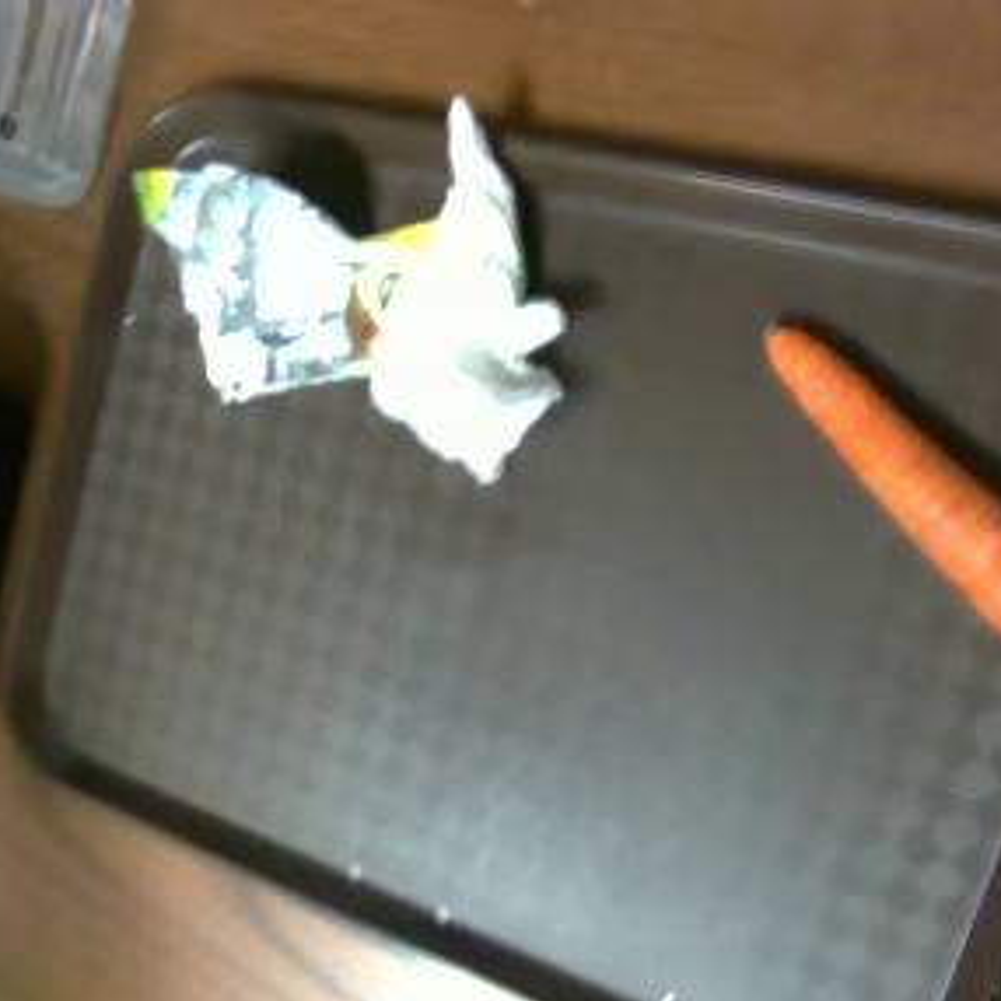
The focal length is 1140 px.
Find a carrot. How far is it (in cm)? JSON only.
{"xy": [932, 537], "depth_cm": 35.2}
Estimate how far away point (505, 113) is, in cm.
42.2
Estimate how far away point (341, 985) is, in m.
0.466
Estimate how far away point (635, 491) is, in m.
0.407
